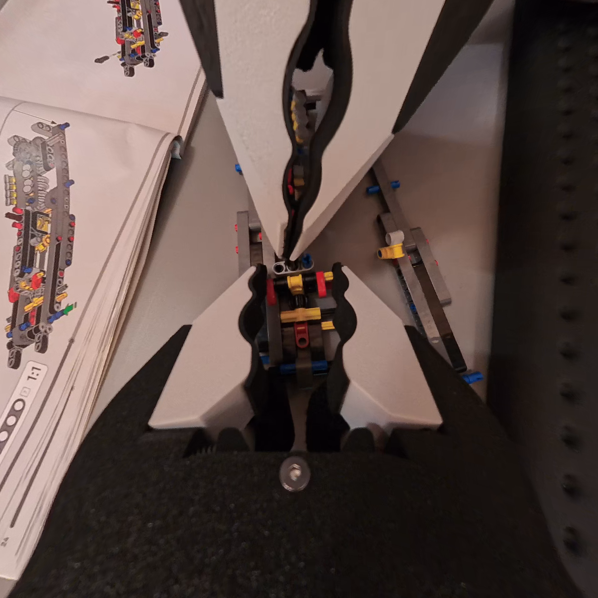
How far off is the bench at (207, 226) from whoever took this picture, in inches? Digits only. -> 7
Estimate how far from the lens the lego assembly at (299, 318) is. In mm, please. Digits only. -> 147
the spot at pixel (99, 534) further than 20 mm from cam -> yes
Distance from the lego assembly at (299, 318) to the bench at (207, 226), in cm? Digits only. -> 9
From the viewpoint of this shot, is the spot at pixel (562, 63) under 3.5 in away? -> no
